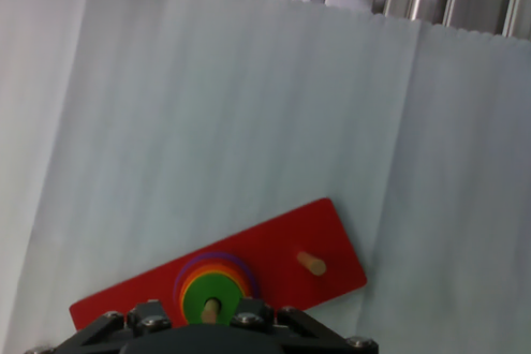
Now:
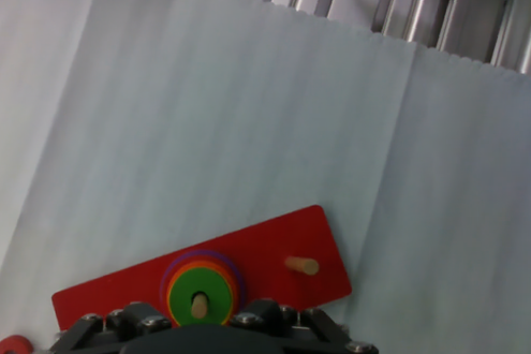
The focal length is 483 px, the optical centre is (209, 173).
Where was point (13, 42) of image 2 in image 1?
[11, 58]
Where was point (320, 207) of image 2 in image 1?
[329, 200]
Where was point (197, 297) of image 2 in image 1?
[208, 302]
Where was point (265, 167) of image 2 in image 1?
[271, 163]
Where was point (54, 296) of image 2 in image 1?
[71, 307]
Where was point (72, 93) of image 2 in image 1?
[72, 104]
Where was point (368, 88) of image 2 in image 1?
[372, 73]
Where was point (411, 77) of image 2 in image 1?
[417, 57]
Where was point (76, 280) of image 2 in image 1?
[92, 289]
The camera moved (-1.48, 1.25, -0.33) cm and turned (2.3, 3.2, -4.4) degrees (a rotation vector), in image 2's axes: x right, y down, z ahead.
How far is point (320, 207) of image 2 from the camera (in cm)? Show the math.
In image 1: (329, 200)
Lens distortion: small
Corrected for the turn = (329, 200) rotated by (-2.3, -3.2, 4.4) degrees = (298, 227)
Shift in x = 298 - 320 = -22 px
Pixels from centre = 298 - 209 = 89 px
Depth = (focal length * move right - pixels from centre * move ahead) / shift = (483 * (-1.48) - 89 * (-0.33)) / (-22) = (-714.84 - (-29.37)) / (-22) = -685.47 / (-22) = 31.2 cm
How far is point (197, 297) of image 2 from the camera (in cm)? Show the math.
In image 1: (208, 302)
Lens distortion: small
Corrected for the turn = (208, 302) rotated by (-2.3, -3.2, 4.4) degrees = (170, 322)
Shift in x = 170 - 197 = -27 px
Pixels from centre = 170 - 209 = -39 px
Depth = (focal length * move right - pixels from centre * move ahead) / shift = (483 * (-1.48) - (-39) * (-0.33)) / (-27) = (-714.84 - 12.87) / (-27) = -727.71 / (-27) = 27.0 cm
